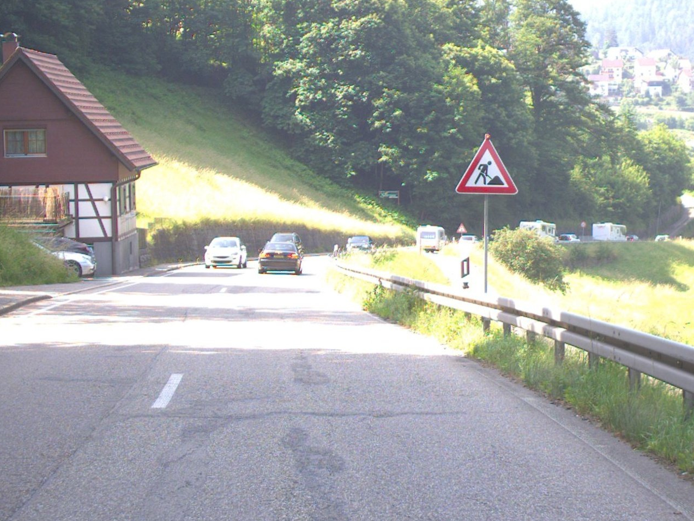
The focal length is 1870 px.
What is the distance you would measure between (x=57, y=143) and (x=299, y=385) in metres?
52.7

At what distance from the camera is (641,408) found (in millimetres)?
14126

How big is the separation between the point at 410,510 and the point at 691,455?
2.54 metres

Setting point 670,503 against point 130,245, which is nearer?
point 670,503

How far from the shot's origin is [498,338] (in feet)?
80.5

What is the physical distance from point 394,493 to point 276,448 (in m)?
2.36

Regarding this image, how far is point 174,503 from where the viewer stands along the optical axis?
10531 millimetres

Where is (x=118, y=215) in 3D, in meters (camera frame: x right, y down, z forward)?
(-8.58, -1.68, 70.19)

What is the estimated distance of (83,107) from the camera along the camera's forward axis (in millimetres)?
69771

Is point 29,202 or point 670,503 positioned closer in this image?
point 670,503

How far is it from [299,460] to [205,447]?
98cm

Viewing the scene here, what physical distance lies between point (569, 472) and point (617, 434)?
96.2 inches

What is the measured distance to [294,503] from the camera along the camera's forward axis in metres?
10.5

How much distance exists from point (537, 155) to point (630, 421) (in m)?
11.2

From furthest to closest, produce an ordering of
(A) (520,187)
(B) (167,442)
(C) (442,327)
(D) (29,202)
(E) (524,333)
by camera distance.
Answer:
(D) (29,202) → (C) (442,327) → (A) (520,187) → (E) (524,333) → (B) (167,442)

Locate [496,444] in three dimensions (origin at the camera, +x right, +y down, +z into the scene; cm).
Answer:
(109, 133, 1351)

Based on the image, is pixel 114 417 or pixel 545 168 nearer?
pixel 114 417

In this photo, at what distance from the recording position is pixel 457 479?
1157 centimetres

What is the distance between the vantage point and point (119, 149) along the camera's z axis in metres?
70.0

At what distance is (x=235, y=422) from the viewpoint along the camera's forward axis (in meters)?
15.0

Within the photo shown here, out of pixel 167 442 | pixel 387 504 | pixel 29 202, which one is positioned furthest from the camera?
pixel 29 202

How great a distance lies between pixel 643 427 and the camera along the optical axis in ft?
44.7

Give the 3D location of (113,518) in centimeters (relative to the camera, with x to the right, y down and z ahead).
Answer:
(-125, 137, 1001)
